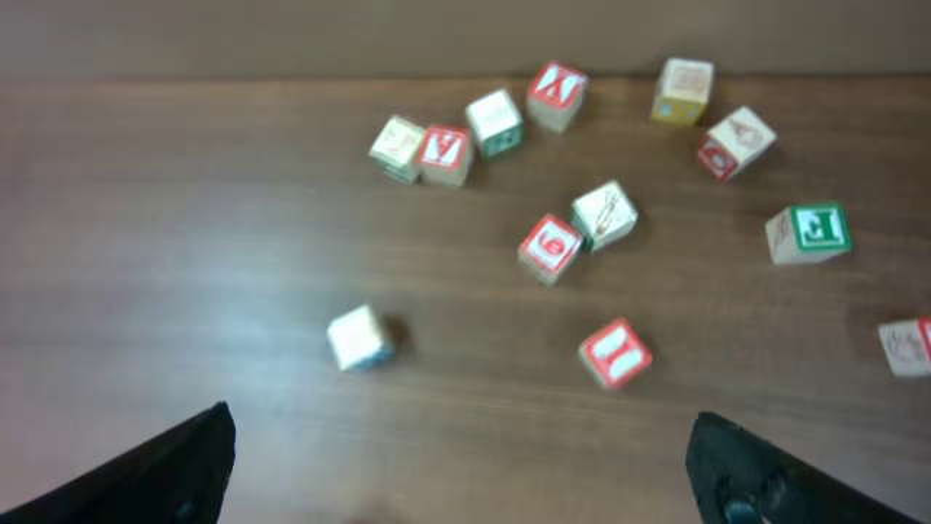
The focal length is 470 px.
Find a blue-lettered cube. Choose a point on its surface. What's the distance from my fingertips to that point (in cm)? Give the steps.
Where the fingertips would meet: at (459, 434), depth ≈ 9.5 cm
Blue-lettered cube: at (492, 115), depth ≈ 32.7 cm
Ahead = object depth - fingertip depth = 32.7 - 9.5 = 23.2 cm
Right of the fingertips ≈ 2.2 cm
Down from the fingertips ≈ -13.5 cm
Total distance = sqrt(ahead^2 + right^2 + down^2) = sqrt(23.2^2 + 2.2^2 + (-13.5)^2) = 26.9 cm
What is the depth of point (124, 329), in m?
0.36
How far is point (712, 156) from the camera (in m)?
0.32
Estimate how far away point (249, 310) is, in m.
0.35
